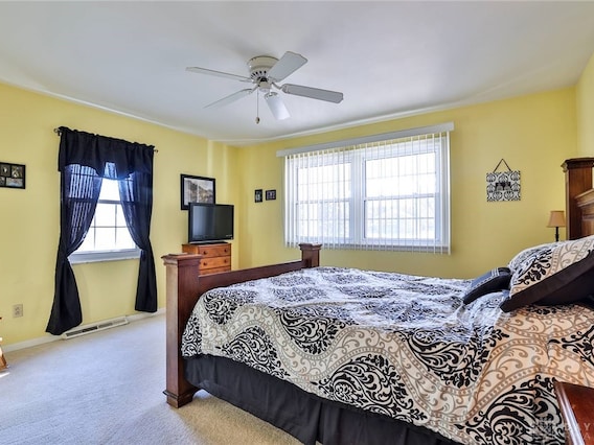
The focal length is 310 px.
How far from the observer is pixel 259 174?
5.26 metres

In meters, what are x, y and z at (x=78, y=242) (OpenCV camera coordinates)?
(-2.40, 0.23, 3.50)

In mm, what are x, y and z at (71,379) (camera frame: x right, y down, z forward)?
(-1751, 1228, 2479)

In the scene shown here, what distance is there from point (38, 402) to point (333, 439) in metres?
2.05

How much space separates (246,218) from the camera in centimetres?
541

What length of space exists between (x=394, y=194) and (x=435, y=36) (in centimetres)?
200

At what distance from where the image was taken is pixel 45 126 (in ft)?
11.0

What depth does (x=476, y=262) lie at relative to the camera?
344 centimetres

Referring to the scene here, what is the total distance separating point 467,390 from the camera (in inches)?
43.4

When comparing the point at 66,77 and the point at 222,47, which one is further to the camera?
the point at 66,77

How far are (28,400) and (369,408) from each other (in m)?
2.35

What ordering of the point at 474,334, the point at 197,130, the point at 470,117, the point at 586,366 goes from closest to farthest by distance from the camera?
the point at 586,366, the point at 474,334, the point at 470,117, the point at 197,130

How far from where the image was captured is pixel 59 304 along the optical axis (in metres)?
3.34

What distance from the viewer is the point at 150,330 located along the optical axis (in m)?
3.62

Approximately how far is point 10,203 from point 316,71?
3192 mm

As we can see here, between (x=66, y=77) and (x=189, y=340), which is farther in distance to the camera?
(x=66, y=77)

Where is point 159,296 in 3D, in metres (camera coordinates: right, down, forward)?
(-1.88, 1.02, 4.32)

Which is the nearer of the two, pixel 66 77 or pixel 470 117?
pixel 66 77

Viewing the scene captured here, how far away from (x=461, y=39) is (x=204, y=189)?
390 centimetres

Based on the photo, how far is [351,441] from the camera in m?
1.43

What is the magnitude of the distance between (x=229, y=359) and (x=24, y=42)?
2.77 meters

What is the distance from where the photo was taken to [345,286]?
90.9 inches

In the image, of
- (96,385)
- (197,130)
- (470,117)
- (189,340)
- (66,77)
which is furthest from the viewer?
(197,130)
